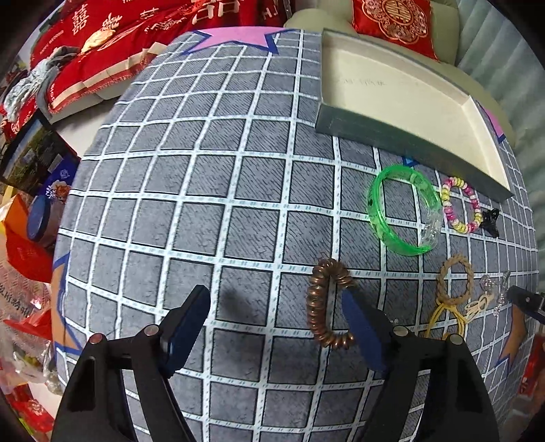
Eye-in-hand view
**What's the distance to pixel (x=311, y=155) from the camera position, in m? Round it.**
Approx. 0.17 meters

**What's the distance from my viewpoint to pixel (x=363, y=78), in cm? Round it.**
Approx. 21 centimeters

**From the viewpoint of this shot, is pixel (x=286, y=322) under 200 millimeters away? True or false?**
True

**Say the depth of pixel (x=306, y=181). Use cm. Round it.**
Approx. 16 centimeters

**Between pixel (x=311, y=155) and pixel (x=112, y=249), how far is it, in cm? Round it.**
Approx. 19 centimeters

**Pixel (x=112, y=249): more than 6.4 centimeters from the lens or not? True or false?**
True

